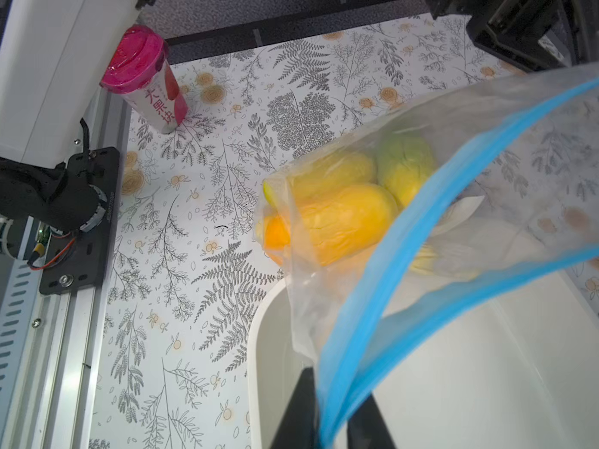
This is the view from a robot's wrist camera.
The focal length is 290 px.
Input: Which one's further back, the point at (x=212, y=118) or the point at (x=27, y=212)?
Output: the point at (x=212, y=118)
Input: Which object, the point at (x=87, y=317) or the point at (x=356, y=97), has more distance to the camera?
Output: the point at (x=356, y=97)
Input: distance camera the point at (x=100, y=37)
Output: 21.7 cm
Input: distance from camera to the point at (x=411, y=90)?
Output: 43.5 cm
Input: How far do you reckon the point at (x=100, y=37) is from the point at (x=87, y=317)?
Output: 28.4 cm
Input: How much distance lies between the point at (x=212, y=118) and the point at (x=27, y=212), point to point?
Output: 24.4 cm
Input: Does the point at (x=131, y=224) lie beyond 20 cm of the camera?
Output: yes
